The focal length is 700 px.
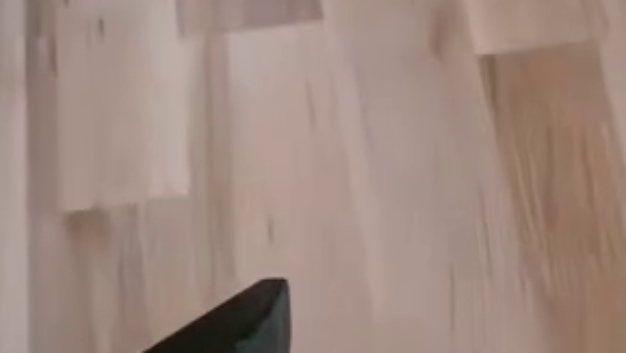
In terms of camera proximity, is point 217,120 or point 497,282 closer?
point 497,282

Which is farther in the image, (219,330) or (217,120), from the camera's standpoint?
(217,120)

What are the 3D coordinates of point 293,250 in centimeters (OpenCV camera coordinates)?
(-0.5, 2.0, 19.5)

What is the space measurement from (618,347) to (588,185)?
0.05 m

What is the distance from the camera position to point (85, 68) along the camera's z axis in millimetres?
218

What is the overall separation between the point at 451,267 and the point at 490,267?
0.43 inches

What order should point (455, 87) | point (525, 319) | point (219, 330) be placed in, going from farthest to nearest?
1. point (455, 87)
2. point (525, 319)
3. point (219, 330)

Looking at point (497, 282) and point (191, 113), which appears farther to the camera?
point (191, 113)

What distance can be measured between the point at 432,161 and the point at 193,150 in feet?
0.22

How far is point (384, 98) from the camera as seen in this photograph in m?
0.21

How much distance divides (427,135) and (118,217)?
89 mm

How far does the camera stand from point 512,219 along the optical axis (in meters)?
0.19

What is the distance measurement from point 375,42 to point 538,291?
88 millimetres

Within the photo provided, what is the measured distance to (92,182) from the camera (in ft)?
0.68

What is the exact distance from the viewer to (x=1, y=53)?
0.22 meters

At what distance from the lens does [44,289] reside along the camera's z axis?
0.645ft

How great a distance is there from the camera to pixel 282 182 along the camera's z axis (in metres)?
0.20

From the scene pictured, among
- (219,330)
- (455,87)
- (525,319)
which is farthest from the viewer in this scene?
(455,87)

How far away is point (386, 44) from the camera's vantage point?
0.703 ft

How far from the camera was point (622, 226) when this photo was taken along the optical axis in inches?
7.49

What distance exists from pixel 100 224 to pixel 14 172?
0.03 metres

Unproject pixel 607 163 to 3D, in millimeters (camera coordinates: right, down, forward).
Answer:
(86, -4, 197)

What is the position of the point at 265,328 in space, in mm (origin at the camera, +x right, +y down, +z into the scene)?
(-6, 19, 91)
